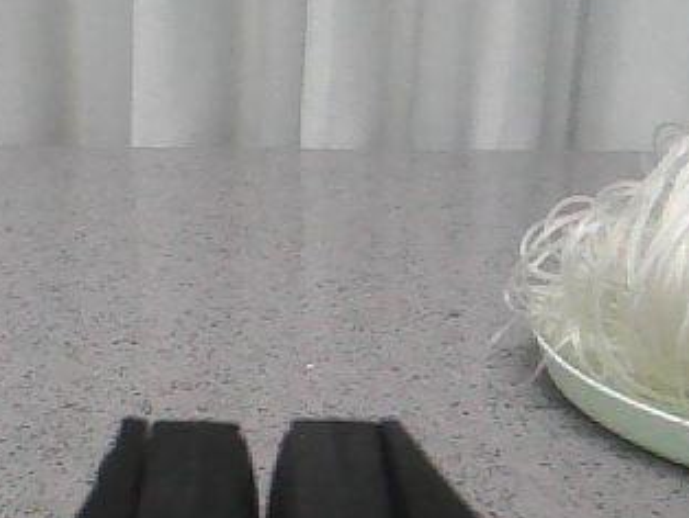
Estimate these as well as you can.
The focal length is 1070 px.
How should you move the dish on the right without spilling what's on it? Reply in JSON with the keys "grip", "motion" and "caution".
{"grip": "hold the dish firmly by its rim", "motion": "lift slowly and keep it level", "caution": "avoid snagging the loose strands hanging over the edge"}
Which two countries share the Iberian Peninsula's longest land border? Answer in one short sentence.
Spain and Portugal share the longest land border on the Iberian Peninsula.
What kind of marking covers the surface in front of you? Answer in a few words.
Small dark speckles
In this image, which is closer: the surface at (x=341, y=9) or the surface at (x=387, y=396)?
the surface at (x=387, y=396)
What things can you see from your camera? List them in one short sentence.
I can see a pale green dish piled with thin whitish noodle-like strands, a tabletop, a pale pleated curtain-like backdrop and my dark gripper fingers.
